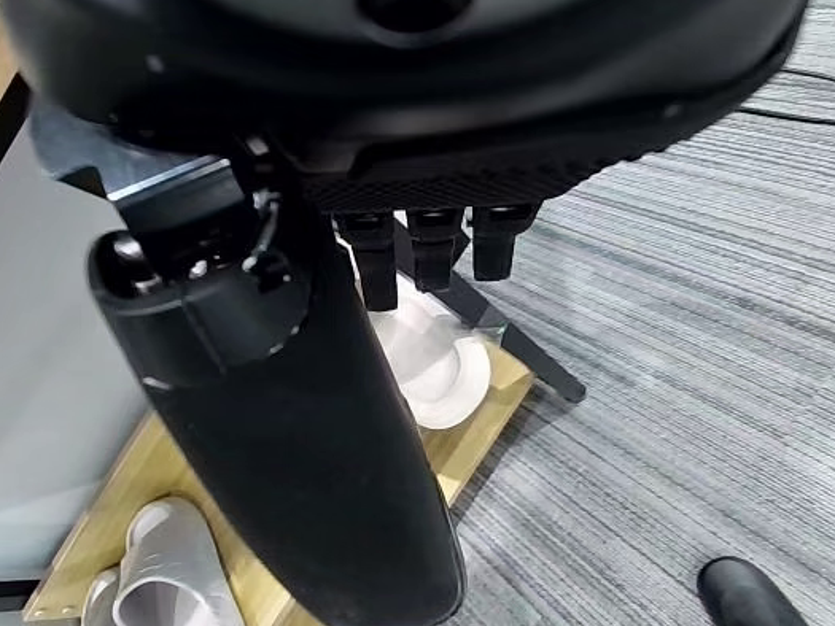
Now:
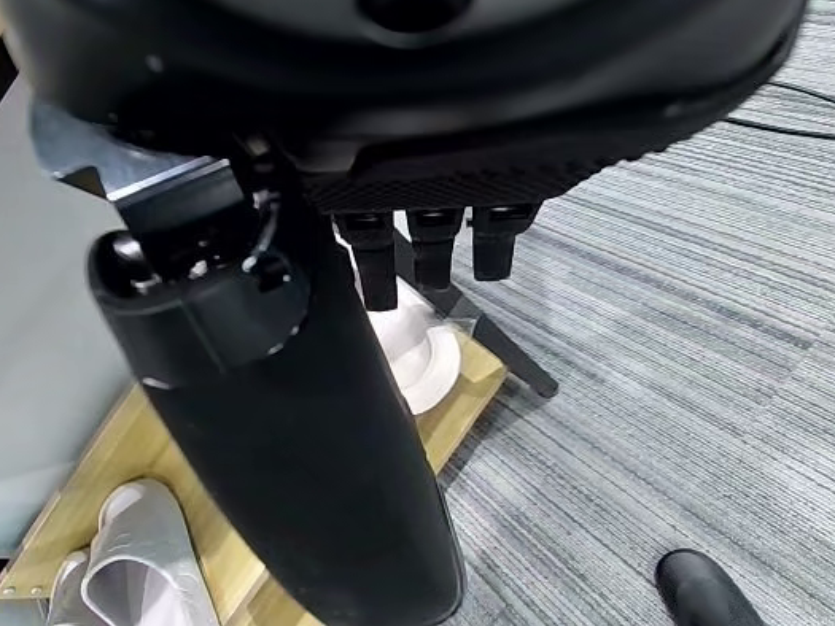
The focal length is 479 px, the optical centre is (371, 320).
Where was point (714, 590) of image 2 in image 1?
[761, 599]
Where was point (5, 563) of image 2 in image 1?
[36, 584]
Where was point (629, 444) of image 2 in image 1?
[663, 448]
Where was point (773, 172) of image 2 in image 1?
[801, 163]
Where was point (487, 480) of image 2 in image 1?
[516, 489]
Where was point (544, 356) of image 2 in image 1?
[570, 360]
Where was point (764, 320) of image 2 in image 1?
[799, 316]
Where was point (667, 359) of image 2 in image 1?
[699, 360]
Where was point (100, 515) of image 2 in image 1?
[128, 535]
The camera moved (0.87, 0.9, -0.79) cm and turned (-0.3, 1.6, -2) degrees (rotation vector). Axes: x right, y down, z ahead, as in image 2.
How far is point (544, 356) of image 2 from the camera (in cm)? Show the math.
In image 1: (570, 360)
Lens distortion: small
With the camera's turn undone = (570, 360) rotated by (0.3, -1.6, 2) degrees = (553, 364)
Parallax in x = 553 - 544 = 9 px, too small to triangulate
Depth by eye ≈ 67.3 cm
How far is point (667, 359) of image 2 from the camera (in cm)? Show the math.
In image 1: (699, 360)
Lens distortion: small
With the camera's turn undone = (699, 360) rotated by (0.3, -1.6, 2) degrees = (678, 368)
Parallax in x = 678 - 667 = 11 px
Pixels from centre = 678 - 371 = 307 px
Depth = (focal length * move right - pixels from centre * move ahead) / parallax = (479 * 0.87 - 307 * (-0.79)) / 11 = (416.73 - (-242.53)) / 11 = 659.26 / 11 = 59.9 cm
